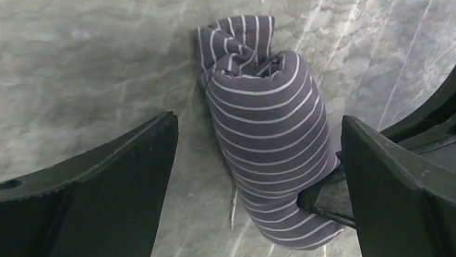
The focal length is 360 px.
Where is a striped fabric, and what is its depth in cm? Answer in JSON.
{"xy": [262, 95], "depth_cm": 15.3}
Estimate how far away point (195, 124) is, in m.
0.18
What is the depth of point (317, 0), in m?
0.22
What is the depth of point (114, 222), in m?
0.09
